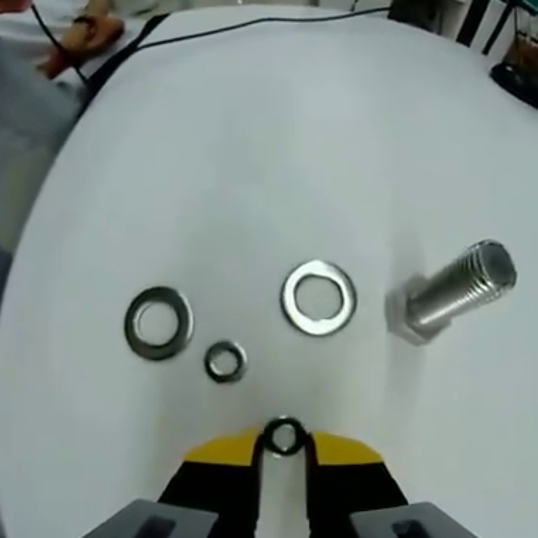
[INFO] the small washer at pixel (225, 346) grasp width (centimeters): 1.8
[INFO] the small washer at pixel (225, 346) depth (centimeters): 13.1
